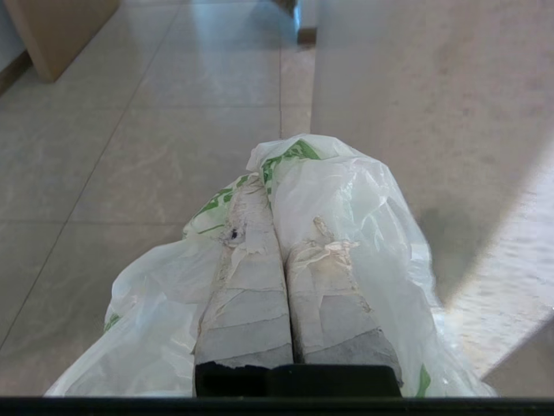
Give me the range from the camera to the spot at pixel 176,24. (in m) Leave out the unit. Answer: 2.06
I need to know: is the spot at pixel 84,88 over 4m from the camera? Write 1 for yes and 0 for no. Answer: 0
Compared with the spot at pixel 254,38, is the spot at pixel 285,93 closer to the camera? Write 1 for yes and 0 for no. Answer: 1
